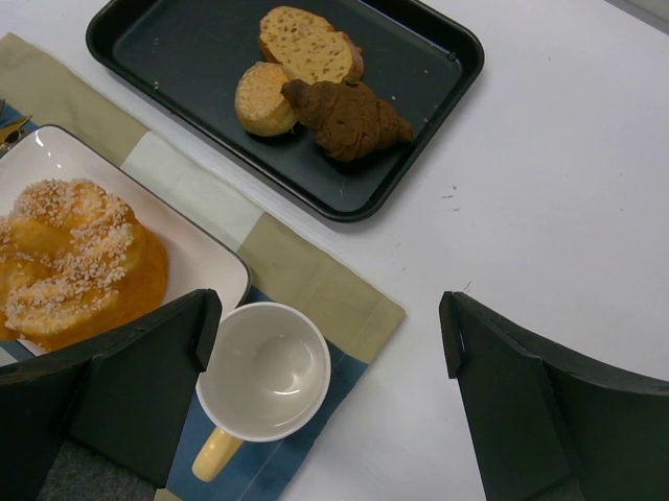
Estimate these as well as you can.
Prompt: i need the depth for the point at (545, 28)
Measure in millimetres.
Response: 424 millimeters or so.

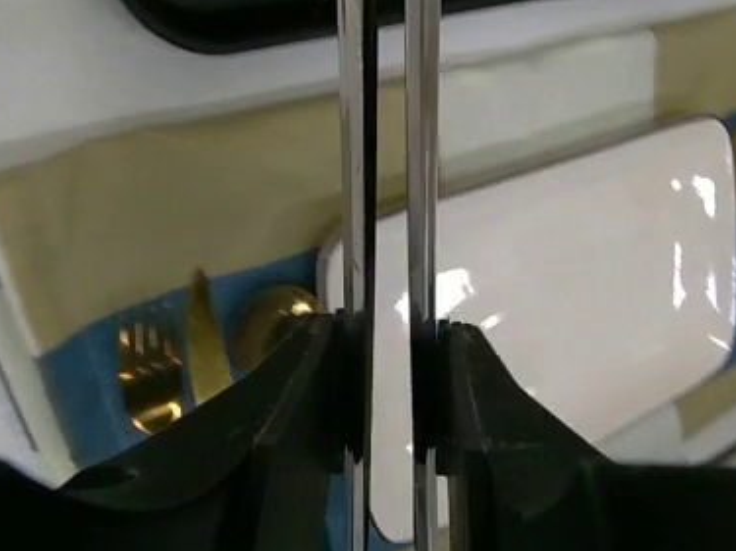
Prompt: i need the depth for the point at (493, 340)
Measure in millimetres.
Response: 357 millimeters or so.

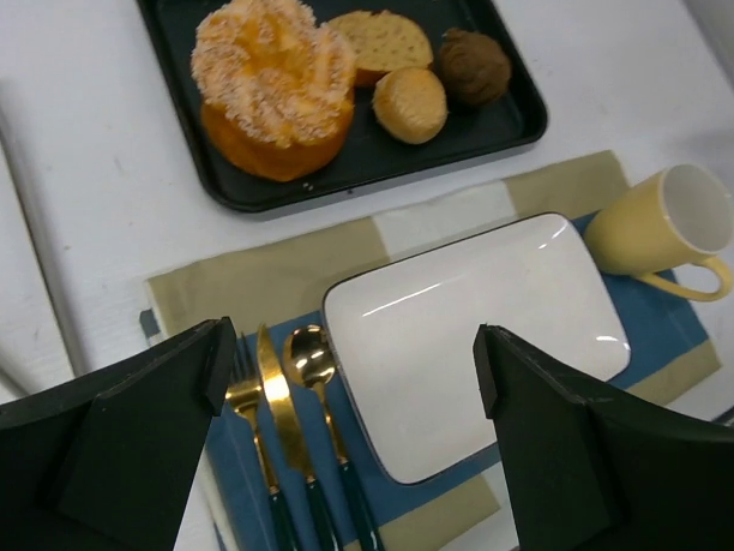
Prompt: i need the depth for the point at (344, 433)
Measure in millimetres.
Response: 338 millimeters or so.

